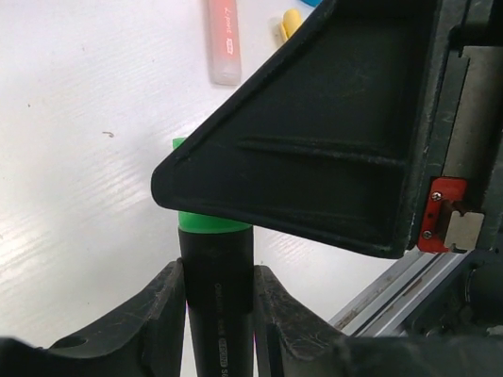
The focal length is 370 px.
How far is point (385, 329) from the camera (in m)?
0.34
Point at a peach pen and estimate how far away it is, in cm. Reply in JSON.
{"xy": [226, 60], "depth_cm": 29.3}
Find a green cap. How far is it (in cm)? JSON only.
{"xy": [198, 223], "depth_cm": 12.9}
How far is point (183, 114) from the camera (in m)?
0.29
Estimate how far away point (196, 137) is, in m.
0.11
